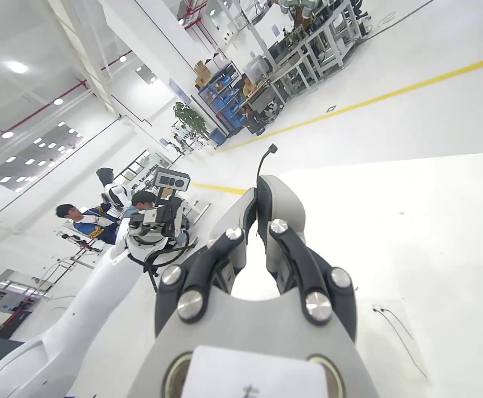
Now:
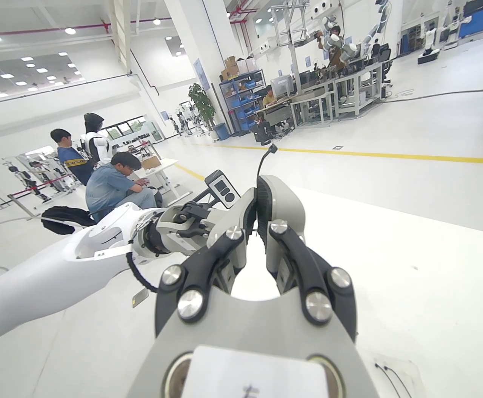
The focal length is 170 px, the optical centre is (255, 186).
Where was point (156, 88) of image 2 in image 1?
[147, 120]
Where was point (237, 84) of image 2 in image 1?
[214, 86]
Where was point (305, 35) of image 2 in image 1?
[259, 8]
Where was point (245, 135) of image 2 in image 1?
[239, 131]
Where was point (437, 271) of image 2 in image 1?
[421, 209]
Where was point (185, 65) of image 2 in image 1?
[162, 88]
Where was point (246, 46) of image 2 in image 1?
[210, 43]
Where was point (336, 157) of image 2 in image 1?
[332, 119]
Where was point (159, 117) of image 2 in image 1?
[159, 145]
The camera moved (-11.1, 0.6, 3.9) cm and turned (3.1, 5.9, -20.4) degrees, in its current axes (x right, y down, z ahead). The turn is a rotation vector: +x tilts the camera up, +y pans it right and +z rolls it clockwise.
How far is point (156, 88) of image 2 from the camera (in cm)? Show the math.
Match in image 1: (147, 120)
Lens distortion: small
Without the rotation = (147, 120) rotated by (-3.1, -5.9, 20.4) degrees = (155, 89)
Disparity in x = 155 - 156 = -1 px, too small to triangulate
Depth ≈ 615.7 cm
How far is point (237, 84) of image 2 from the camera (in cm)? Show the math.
Match in image 1: (214, 86)
Lens distortion: small
Without the rotation = (214, 86) rotated by (-3.1, -5.9, 20.4) degrees = (233, 85)
Disparity in x = 233 - 237 = -4 px, too small to triangulate
Depth ≈ 469.4 cm
